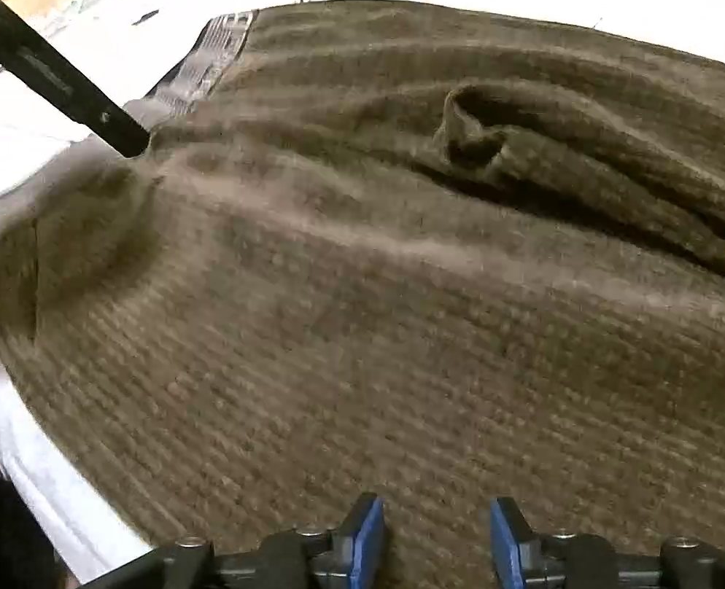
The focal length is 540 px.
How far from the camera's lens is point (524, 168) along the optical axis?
22.8 centimetres

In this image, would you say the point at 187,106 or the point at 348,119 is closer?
the point at 348,119

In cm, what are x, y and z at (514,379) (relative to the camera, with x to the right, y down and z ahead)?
(5.2, 2.9, 18.2)

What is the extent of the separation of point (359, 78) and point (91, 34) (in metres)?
0.459

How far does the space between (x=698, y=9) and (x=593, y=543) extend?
51.5 cm

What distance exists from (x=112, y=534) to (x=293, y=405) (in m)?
0.099

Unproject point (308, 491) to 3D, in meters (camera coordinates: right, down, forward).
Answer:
(-0.019, 0.063, 0.168)

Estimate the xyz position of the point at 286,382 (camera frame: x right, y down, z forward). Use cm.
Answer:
(-3.0, 3.3, 20.8)

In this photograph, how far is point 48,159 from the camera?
0.354 m

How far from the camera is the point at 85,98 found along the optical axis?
21.9 cm

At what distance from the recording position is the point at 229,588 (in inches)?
3.18

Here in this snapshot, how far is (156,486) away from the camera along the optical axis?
0.637ft

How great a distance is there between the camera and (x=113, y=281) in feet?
0.880

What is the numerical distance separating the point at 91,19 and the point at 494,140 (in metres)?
0.656

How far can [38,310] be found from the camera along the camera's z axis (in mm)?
271

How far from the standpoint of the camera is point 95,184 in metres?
0.307

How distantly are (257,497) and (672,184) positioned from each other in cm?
20.9

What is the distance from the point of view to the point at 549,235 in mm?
218

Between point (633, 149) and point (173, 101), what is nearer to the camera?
point (633, 149)

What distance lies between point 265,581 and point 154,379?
6.55 inches

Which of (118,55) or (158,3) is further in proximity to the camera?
(158,3)

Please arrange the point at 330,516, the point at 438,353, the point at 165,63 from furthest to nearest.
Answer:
the point at 165,63
the point at 438,353
the point at 330,516

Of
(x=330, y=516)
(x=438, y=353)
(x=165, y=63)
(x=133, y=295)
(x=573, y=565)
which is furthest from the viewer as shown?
(x=165, y=63)
